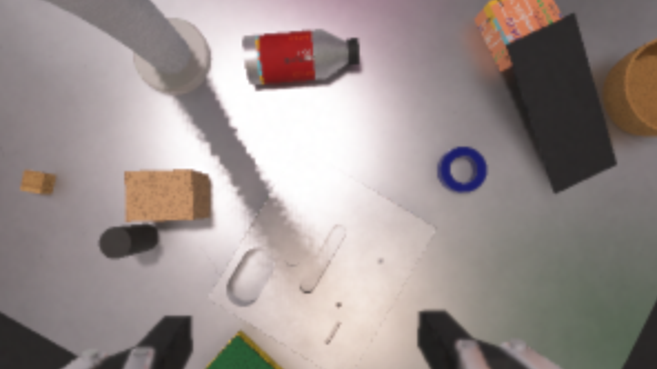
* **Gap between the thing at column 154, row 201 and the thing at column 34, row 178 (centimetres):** 11.6 cm
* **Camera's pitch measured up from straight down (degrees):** 3°
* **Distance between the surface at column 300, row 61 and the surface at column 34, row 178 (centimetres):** 33.8 cm
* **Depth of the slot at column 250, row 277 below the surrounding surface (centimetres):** 3.1 cm
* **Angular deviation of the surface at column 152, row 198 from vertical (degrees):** 90°
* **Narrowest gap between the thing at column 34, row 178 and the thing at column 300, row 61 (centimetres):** 25.9 cm
